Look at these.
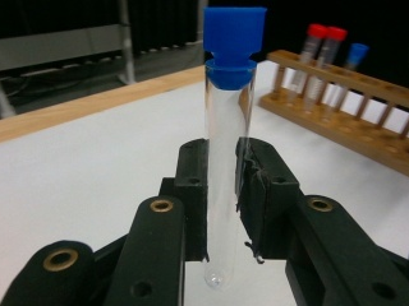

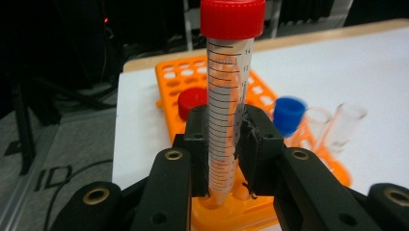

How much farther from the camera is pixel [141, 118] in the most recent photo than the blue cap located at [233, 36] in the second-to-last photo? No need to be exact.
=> 23 cm
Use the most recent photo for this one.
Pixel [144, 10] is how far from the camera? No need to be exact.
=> about 154 cm
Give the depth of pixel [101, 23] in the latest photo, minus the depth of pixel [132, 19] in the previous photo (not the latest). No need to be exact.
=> -94 cm
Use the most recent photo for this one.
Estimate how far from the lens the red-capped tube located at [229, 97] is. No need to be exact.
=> about 8 cm
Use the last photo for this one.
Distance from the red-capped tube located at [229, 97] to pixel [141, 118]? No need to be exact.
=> about 23 cm
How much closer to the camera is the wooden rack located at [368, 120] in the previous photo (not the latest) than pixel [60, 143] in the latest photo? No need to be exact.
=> 70 cm
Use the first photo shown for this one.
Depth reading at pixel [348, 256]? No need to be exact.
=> about 5 cm
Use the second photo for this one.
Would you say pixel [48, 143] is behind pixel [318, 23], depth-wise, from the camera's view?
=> no
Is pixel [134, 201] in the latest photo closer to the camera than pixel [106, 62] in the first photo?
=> yes
